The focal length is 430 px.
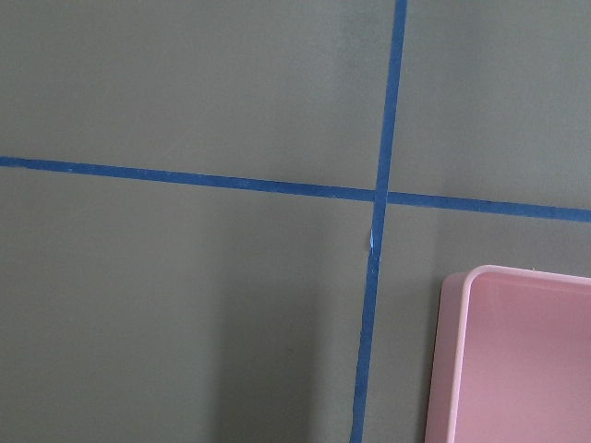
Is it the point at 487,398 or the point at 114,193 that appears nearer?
the point at 487,398

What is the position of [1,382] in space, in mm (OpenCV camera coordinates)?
(-273, 150, 392)

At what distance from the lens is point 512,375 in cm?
34.1

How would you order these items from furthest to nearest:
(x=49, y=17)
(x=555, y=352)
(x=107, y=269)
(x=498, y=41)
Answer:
1. (x=49, y=17)
2. (x=107, y=269)
3. (x=498, y=41)
4. (x=555, y=352)

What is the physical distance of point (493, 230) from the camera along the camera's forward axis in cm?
35.3

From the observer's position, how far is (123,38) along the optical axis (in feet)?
1.334

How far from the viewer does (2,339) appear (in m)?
0.397

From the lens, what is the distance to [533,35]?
36.0cm

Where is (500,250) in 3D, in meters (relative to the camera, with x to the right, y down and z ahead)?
(0.168, 0.025, 0.351)

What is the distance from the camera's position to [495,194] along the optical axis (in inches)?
13.97

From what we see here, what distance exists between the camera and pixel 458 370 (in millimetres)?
253

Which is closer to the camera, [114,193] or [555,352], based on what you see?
[555,352]

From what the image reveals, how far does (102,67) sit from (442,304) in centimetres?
37.5

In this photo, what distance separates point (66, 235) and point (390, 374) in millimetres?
317

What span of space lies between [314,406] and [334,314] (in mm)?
79

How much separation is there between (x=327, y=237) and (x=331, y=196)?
36mm

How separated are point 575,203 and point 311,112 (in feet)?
0.759

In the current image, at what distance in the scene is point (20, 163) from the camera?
1.348ft

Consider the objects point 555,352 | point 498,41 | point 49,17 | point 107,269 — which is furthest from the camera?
point 49,17

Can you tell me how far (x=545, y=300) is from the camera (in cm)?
34.2

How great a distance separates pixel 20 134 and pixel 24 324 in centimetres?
18.2

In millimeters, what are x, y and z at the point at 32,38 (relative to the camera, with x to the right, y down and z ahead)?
(-260, -180, 419)

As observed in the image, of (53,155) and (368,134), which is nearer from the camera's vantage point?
(368,134)
